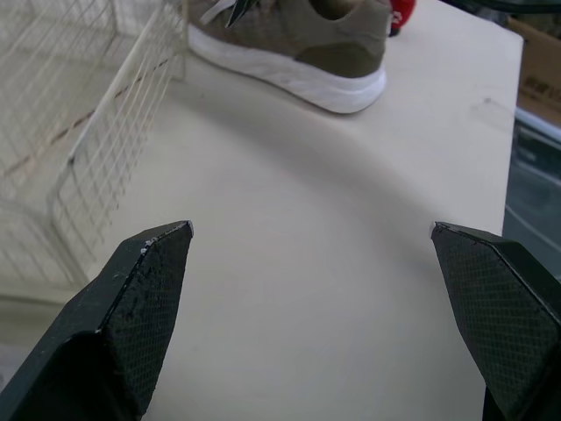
Which is at a greater distance from the camera, the surface at x=276, y=153 or the surface at x=451, y=296?
surface at x=276, y=153
Now find how far the surface at x=276, y=153 is from the surface at x=124, y=251. I need it in cm. Just the number.
25.8
How far is the surface at x=124, y=251 from where the picture was taken (cm)? Just the number.
7.1
